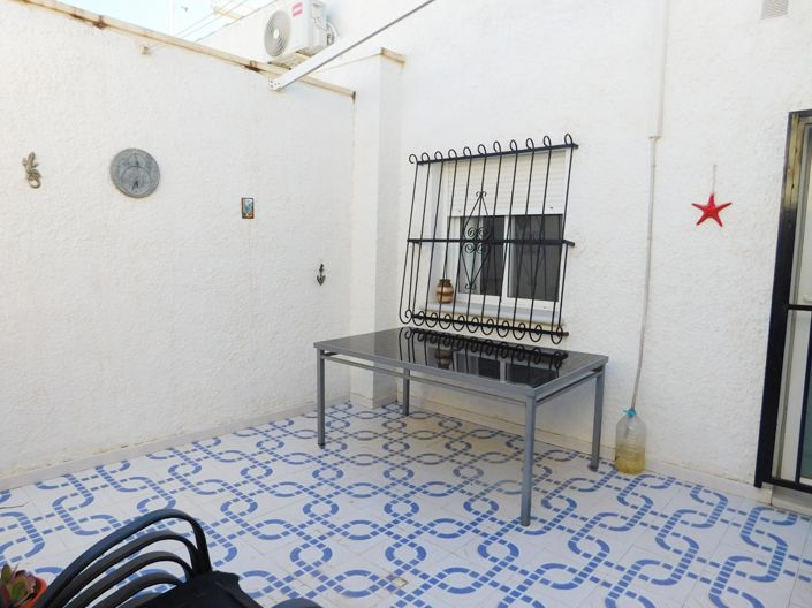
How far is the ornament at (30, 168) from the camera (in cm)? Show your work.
Endpoints: (28, 153), (36, 189)
True size ≈ 20.4 cm
Size in pixels = √((36 − 28)² + (189 − 153)²) = 37 px
Focal length ≈ 540 px
Depth = focal length × true size ÷ size in pixels = 540 × 20.4 ÷ 37 = 297.7 cm
